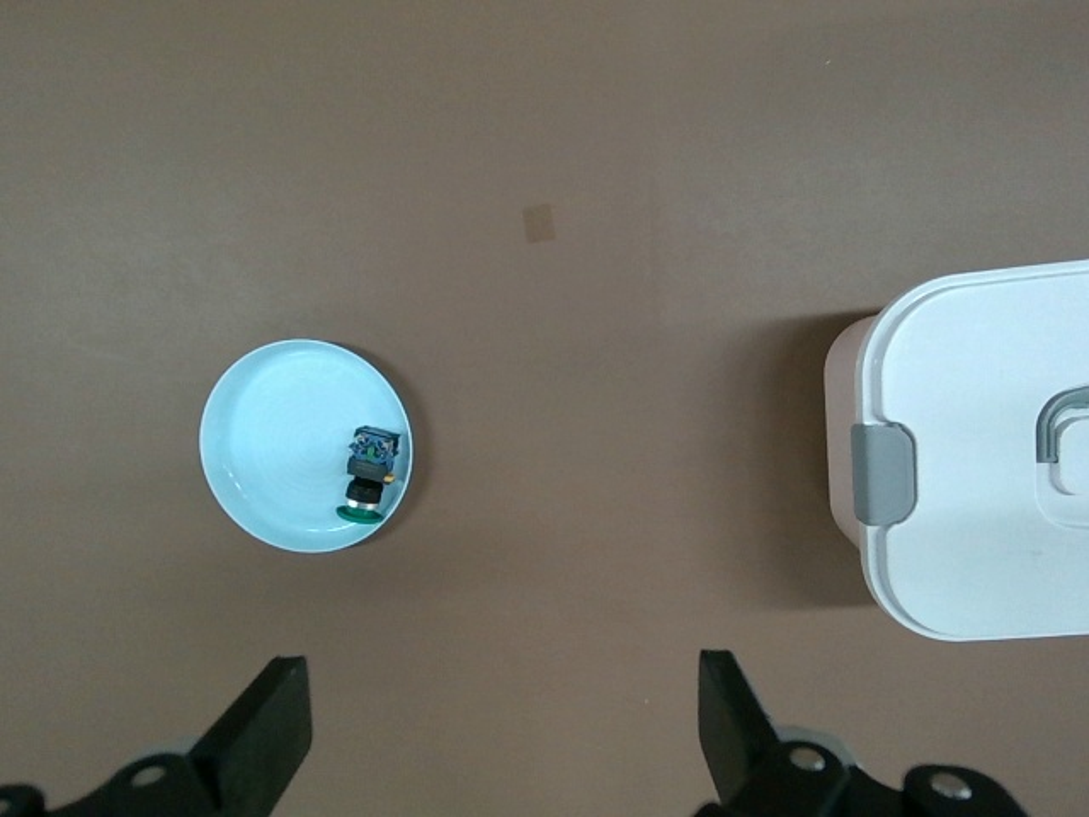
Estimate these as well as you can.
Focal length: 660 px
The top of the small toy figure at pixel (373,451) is 3.5 cm above the tabletop.
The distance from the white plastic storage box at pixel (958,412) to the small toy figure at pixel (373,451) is 42.3 cm.
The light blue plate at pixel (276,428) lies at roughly 57.6 cm from the camera.
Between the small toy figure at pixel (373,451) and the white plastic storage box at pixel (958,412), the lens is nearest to the white plastic storage box.
